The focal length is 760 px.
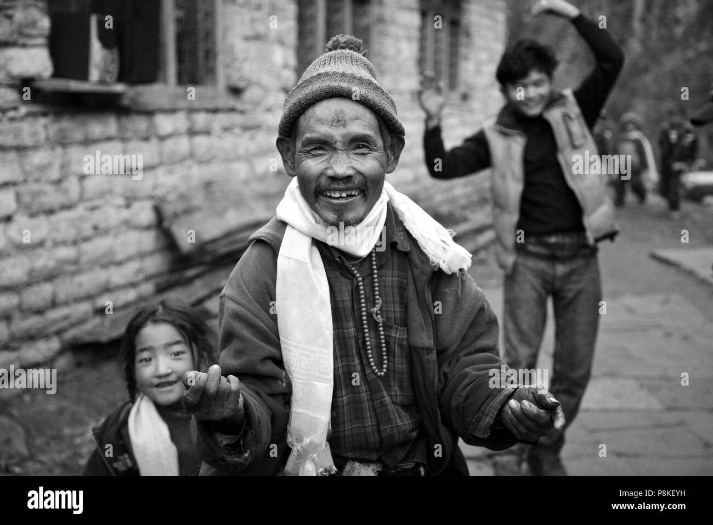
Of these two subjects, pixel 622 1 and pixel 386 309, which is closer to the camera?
pixel 386 309

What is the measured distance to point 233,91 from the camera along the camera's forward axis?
22.3 feet

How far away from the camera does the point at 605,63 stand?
12.7ft

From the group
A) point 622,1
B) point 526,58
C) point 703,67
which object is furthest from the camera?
point 622,1

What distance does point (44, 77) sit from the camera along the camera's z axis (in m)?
4.81

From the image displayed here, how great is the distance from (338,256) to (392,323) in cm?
23

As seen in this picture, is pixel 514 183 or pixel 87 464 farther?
pixel 514 183

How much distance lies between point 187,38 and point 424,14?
581 centimetres

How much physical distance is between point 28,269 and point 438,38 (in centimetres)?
872

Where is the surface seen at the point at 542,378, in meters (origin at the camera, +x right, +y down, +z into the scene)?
(1.13, 0.71, 4.65)

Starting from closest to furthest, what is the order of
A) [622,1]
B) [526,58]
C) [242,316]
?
[242,316], [526,58], [622,1]

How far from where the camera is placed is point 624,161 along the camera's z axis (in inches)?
191

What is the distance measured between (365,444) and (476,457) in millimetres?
2376

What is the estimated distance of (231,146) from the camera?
676 cm

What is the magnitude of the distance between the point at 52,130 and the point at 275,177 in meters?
2.42

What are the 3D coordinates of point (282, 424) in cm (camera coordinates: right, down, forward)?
(-19, 42, 198)

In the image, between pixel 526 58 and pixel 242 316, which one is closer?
pixel 242 316

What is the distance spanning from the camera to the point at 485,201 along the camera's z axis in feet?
41.4

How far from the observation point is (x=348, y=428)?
2.01m

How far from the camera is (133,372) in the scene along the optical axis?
2.95 meters

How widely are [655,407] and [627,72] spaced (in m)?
23.6

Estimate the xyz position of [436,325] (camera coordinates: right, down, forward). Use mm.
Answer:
(216, 169, 2055)

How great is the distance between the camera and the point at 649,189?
55.9ft
